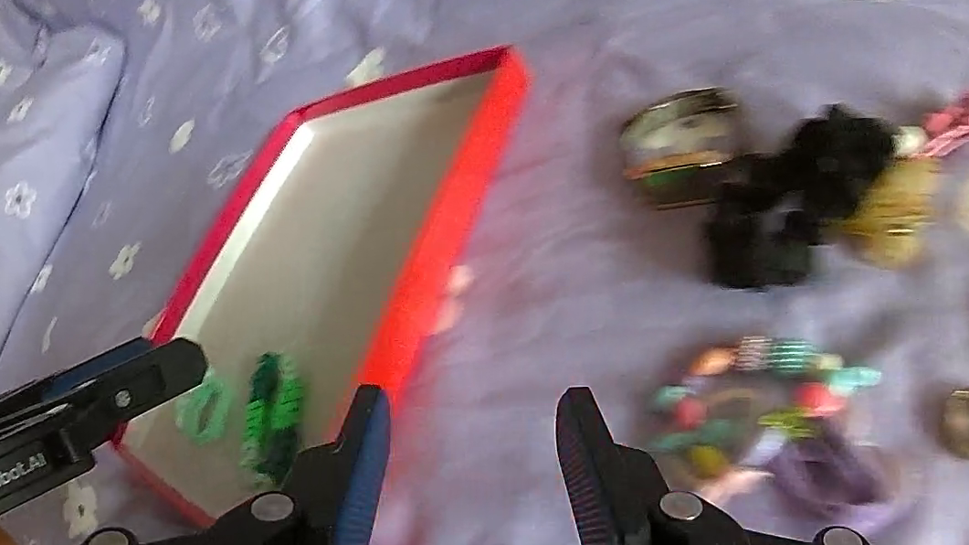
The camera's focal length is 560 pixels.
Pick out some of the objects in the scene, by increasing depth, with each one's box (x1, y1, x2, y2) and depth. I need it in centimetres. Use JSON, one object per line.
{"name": "purple scrunchie", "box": [765, 421, 901, 528], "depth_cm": 12.2}
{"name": "black scrunchie", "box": [706, 105, 895, 289], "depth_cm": 15.9}
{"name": "red and white box", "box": [115, 48, 529, 523], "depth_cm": 32.2}

